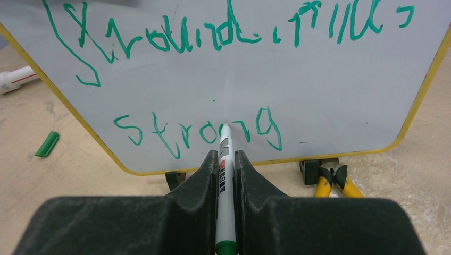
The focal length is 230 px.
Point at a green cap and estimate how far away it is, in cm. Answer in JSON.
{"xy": [224, 244], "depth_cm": 8.5}
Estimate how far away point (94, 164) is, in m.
0.319
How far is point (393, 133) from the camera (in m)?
0.215
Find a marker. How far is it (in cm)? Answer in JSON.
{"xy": [226, 170], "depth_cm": 12.8}
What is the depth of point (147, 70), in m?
0.180
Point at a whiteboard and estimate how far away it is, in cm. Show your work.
Pixel: (299, 71)
Edge pixels: (50, 87), (427, 87)
Size in pixels = 427 - 50 = 377 px
Real size ~ 30.3 cm
Distance from the camera = focal length * real size / size in pixels = 230 * 30.3 / 377 = 18.5 cm
